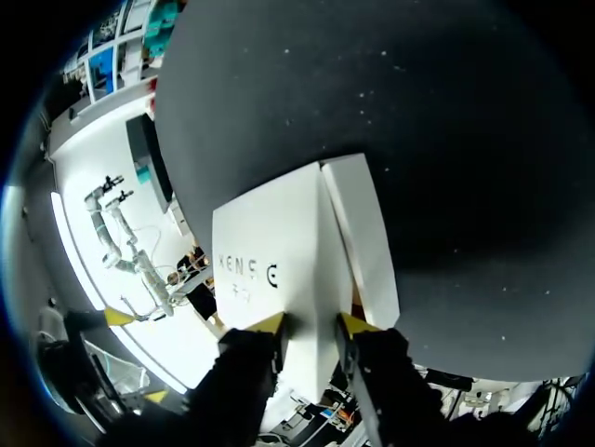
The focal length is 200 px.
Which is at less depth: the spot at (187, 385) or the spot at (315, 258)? The spot at (315, 258) is nearer the lens.
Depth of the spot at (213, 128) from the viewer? The camera is 0.207 meters from the spot at (213, 128).
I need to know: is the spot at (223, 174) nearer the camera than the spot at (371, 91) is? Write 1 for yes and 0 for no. 0
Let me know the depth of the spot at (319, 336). Somewhere near 0.107 meters.
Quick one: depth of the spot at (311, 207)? The depth is 0.105 meters.
